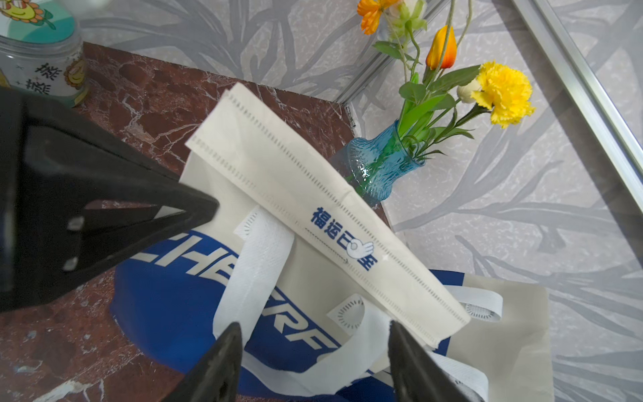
Straight-line distance, gripper fingertips to the white strap @ x=345, y=364?
Options: 62 mm | 98 mm
98 mm
quick check: the vase left or right of the tool tip
Options: right | left
right
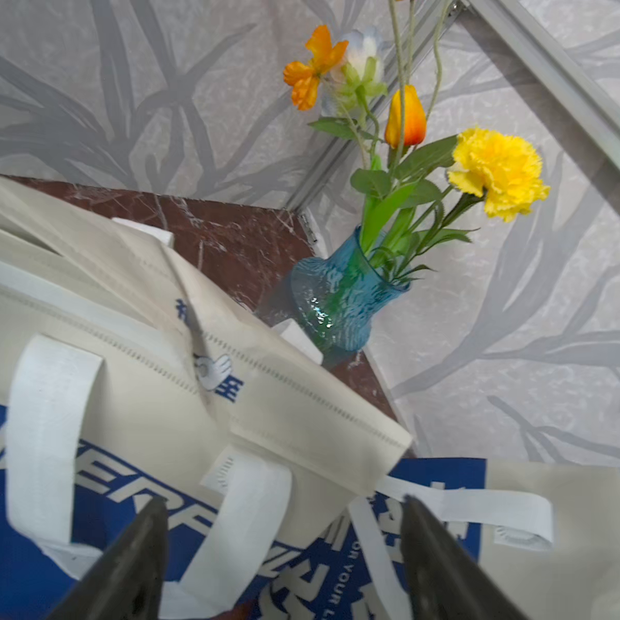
Straight-line distance, gripper fingertips to the vase?
Options: 89 mm | 304 mm | 164 mm
304 mm
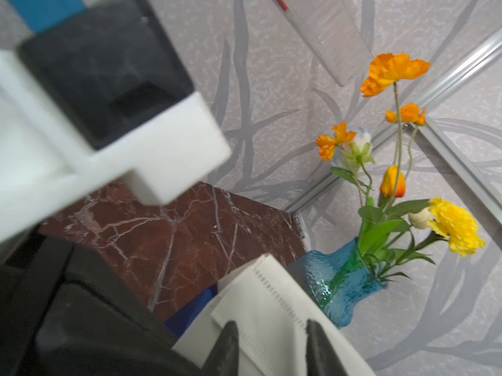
Straight-line distance, gripper fingertips to the vase?
Options: 350 mm | 653 mm | 187 mm | 100 mm
350 mm
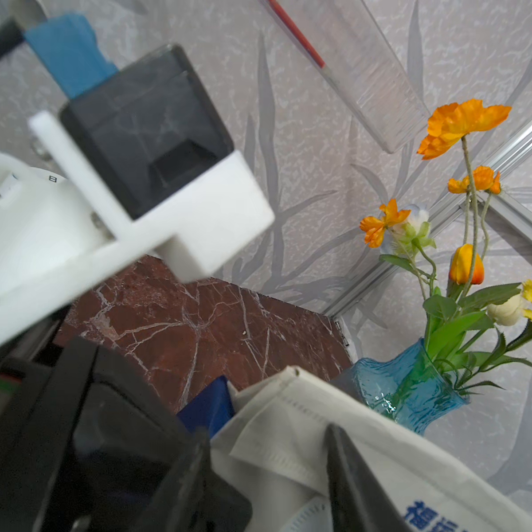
Straight-line distance, gripper fingertips to the vase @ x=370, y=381?
Options: 1545 mm | 334 mm | 718 mm
334 mm
